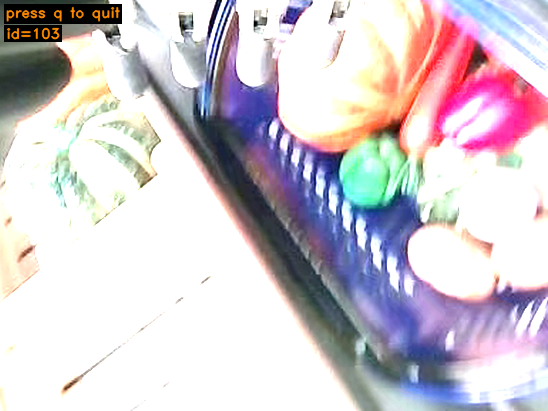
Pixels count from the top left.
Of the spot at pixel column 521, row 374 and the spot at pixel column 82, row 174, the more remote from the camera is the spot at pixel column 82, row 174.
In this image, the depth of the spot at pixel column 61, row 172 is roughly 51.3 cm.
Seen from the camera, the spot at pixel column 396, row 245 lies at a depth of 57.6 cm.
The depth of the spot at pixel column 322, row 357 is 42.7 cm.
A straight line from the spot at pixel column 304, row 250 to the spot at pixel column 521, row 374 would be 21.6 cm long.
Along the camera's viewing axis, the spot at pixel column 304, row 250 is 51.4 cm out.
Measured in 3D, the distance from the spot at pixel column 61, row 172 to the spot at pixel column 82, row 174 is 2.9 cm.
